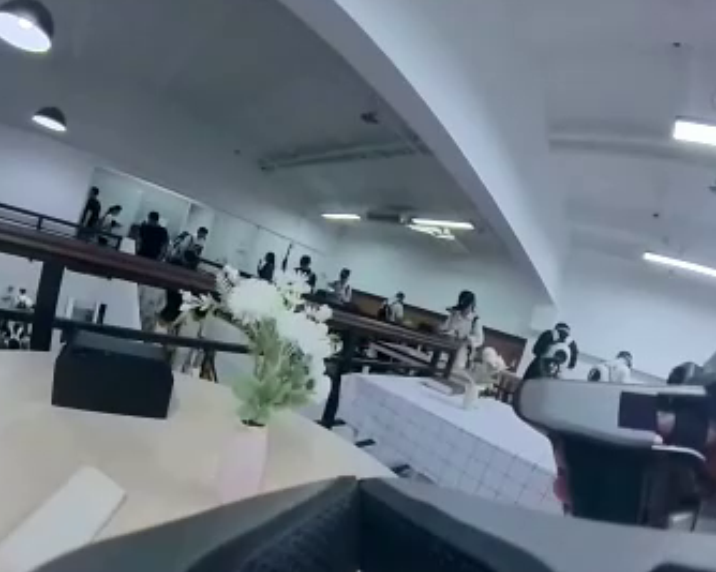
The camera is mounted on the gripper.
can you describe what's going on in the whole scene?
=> it's a tilted view of a large white room with ceiling lights and a big sloping beam. in front there's a light table with a vase of white flowers and a black box, and behind it a dark railing and a table with a checked white cloth. a number of people are standing around in the background.
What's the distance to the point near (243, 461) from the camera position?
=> 35.7 cm
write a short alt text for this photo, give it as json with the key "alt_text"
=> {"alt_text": "tilted view of a bright hall with white flowers in a pale pink vase on a table and people in the background"}
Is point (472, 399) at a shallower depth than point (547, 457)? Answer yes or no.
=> no
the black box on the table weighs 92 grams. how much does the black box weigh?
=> the black box weighs 92 grams.
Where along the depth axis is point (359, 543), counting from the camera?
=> 8.8 cm
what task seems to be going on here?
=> it's not clear, but the gripper seems to be facing a table with a flower vase and a black box, maybe to handle something on it.
